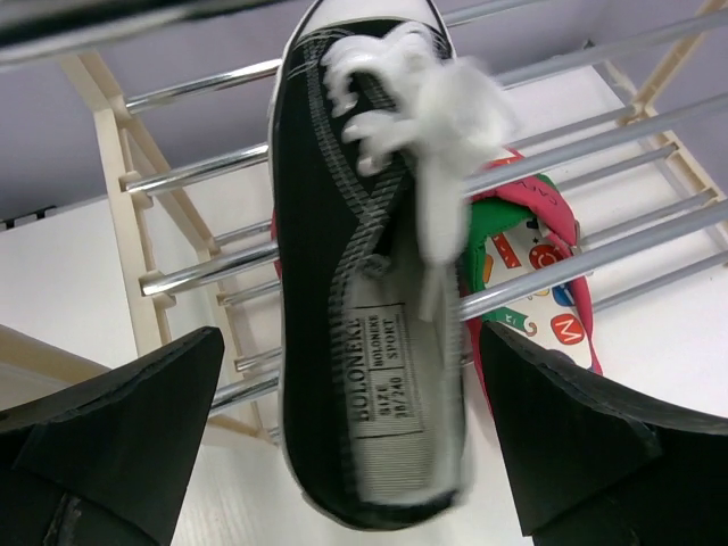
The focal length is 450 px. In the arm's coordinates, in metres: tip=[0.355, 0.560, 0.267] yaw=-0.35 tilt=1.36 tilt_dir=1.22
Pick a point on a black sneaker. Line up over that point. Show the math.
Black sneaker: at (372, 215)
Going straight down, the gripper lands at: (350, 334)
Gap right in the image ≈ 0.006 m
Gap up in the image ≈ 0.025 m
Image right, in the arm's axes = (cos(yaw), sin(yaw)) = (cos(-0.35), sin(-0.35)) = (0.939, -0.343)
Image up, in the arm's axes = (-sin(yaw), cos(yaw)) = (0.343, 0.939)
Move = gap right × image right + gap up × image up = 0.006 × (0.939, -0.343) + 0.025 × (0.343, 0.939) = (0.014, 0.021) m
New position = tip + move = (0.355, 0.560) + (0.014, 0.021) = (0.369, 0.581) m
Length of the move = √(0.014² + 0.021²) = 0.025 m
Already lined up (within 0.02 m)? 0.025 ≥ 0.02, so no
